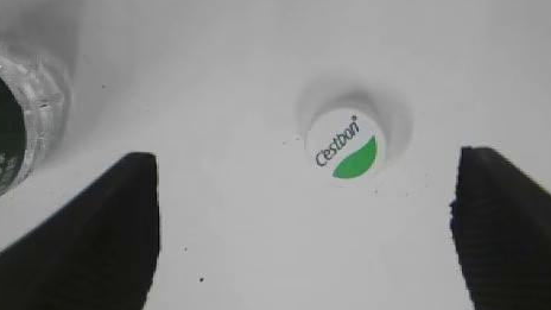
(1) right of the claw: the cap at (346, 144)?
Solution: Yes.
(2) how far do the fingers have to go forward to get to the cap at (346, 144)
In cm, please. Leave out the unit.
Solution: 7.9
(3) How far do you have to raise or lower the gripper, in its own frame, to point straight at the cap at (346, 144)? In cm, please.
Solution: 3.7 down
